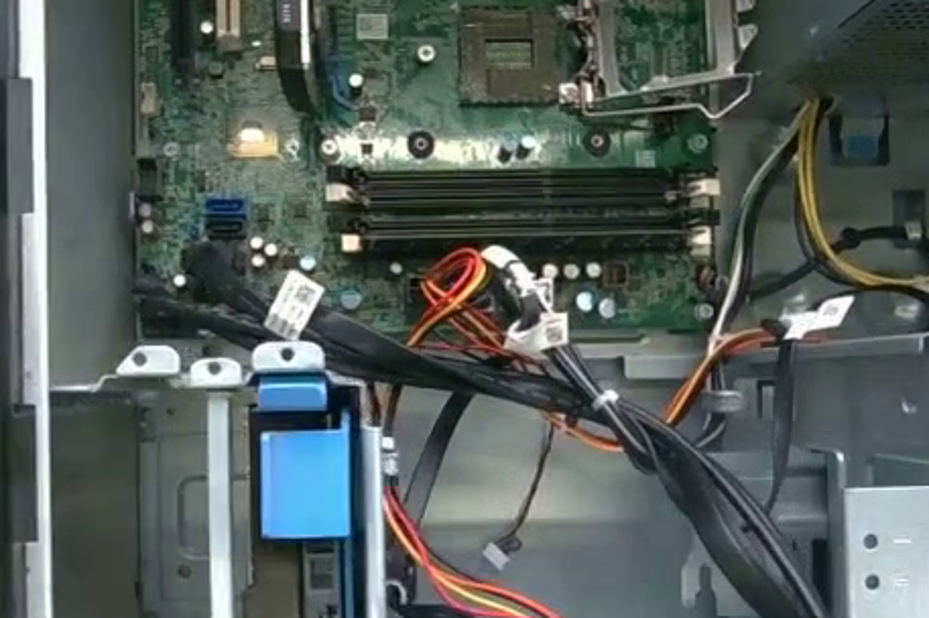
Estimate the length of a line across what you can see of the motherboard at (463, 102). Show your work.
Physical size: about 23.4 cm
Endpoints: (139, 102), (704, 102)
Size in the image = 704 - 139 = 565 px
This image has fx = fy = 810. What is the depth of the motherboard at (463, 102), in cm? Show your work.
Distance from the camera = focal length * physical size / size in the image = 810 * 23.4 / 565 = 33.5 cm
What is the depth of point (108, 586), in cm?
29.8
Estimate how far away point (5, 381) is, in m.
0.18
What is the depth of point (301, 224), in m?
0.34
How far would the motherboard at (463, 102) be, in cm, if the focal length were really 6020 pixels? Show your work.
Distance from the camera = focal length * physical size / size in the image = 6020 * 23.4 / 565 = 249.3 cm
